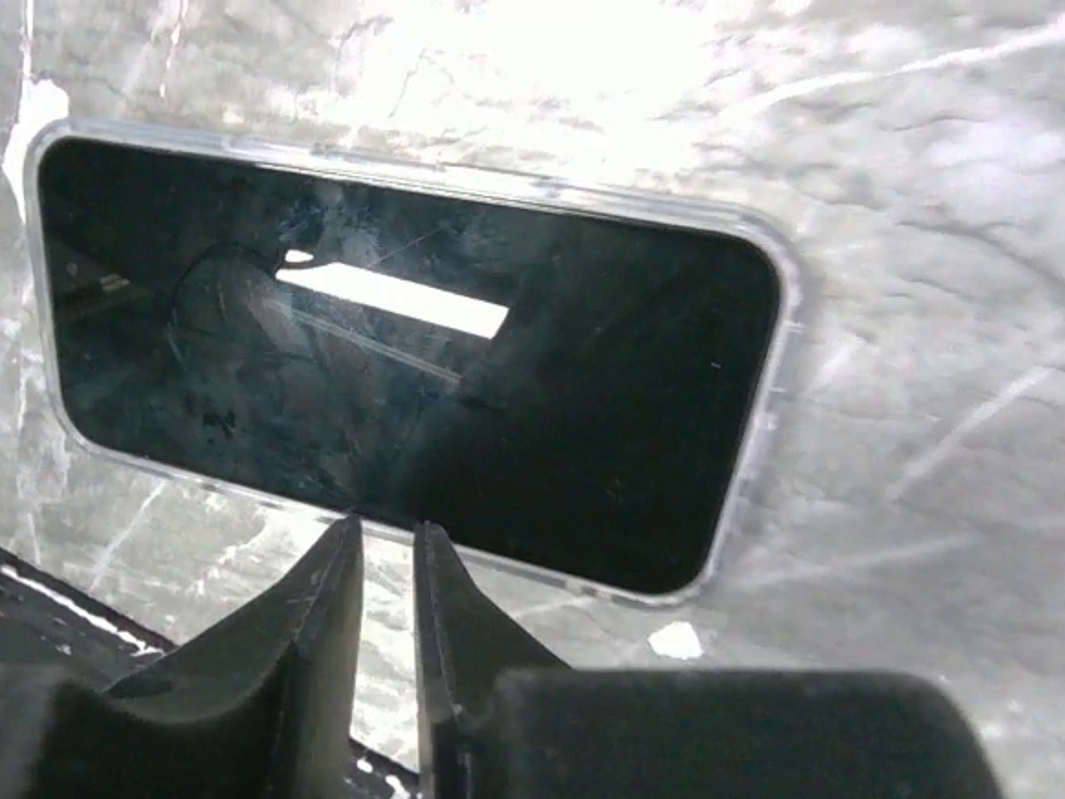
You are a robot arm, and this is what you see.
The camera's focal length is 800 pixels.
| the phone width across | 2.9 inches |
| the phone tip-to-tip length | 5.8 inches |
